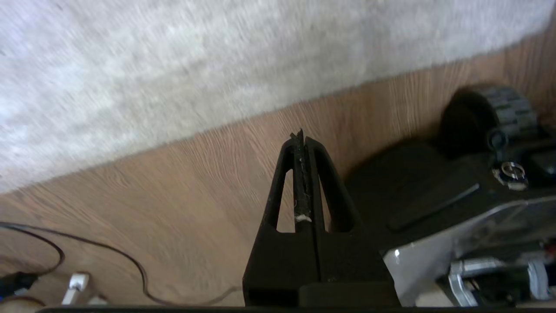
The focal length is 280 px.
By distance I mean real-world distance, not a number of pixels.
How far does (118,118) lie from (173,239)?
36.7 centimetres

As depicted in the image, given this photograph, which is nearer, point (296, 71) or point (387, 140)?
point (296, 71)

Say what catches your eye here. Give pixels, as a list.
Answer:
- thin black cable [106,246]

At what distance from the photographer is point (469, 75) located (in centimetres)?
47.0

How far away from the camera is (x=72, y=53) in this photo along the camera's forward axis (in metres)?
0.381

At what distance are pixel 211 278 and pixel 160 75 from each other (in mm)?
657

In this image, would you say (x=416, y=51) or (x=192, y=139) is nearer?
(x=416, y=51)

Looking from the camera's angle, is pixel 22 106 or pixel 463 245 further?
pixel 22 106

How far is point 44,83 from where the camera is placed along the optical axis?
408 mm

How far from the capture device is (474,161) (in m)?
0.346

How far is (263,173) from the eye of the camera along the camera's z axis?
0.576 metres

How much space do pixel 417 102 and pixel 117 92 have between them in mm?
494

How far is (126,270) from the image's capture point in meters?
0.797

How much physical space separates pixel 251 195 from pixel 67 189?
14.73 inches

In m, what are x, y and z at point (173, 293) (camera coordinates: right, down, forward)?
(-0.342, 0.423, 0.911)

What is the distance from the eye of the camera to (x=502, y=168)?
1.097ft

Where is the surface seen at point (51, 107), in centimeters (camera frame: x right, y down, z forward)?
(-35.4, -8.7, 43.5)

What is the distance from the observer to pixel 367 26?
1.275ft
